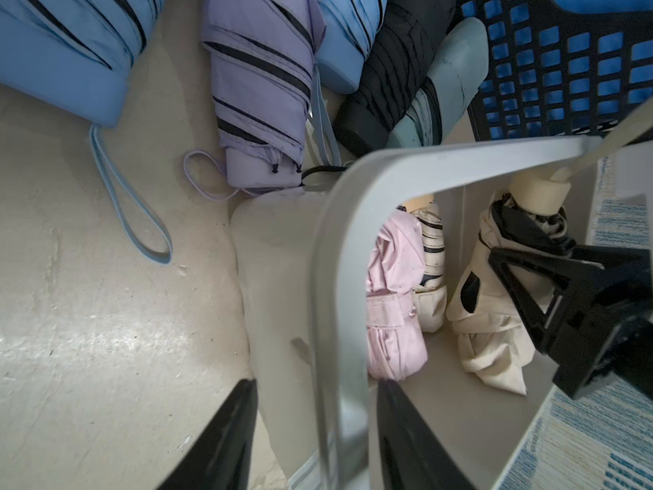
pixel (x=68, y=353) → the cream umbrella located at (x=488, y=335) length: 12 inches
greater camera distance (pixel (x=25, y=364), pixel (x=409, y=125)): pixel (x=409, y=125)
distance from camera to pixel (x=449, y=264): 12 inches
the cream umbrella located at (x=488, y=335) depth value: 10 inches
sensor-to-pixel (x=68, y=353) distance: 6 inches
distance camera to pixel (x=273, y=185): 7 inches
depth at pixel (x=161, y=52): 6 inches
